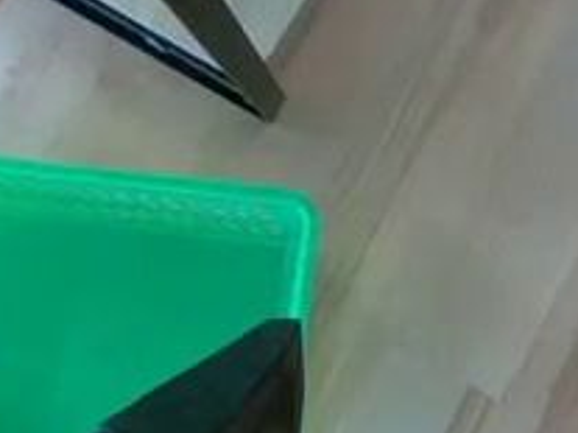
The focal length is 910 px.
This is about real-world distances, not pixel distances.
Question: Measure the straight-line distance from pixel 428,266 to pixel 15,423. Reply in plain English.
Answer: The distance of pixel 428,266 from pixel 15,423 is about 5.9 in.

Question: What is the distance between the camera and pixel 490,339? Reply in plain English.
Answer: The estimated depth of pixel 490,339 from the camera is 12.0 in.

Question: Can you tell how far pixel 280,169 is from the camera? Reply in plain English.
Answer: Pixel 280,169 appears at a camera distance of 12.6 in.

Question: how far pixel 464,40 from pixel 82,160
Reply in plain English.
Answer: As the crow flies, pixel 464,40 to pixel 82,160 is 5.5 in.

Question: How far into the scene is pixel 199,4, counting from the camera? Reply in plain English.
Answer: The camera sees pixel 199,4 at a depth of 7.6 in.

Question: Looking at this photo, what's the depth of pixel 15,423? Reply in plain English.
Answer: The estimated depth of pixel 15,423 from the camera is 12.9 in.

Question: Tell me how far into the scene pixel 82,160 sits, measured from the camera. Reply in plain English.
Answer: Measured from the camera, pixel 82,160 is 13.0 in away.

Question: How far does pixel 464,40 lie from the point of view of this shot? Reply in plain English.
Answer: The depth of pixel 464,40 is 12.3 in.

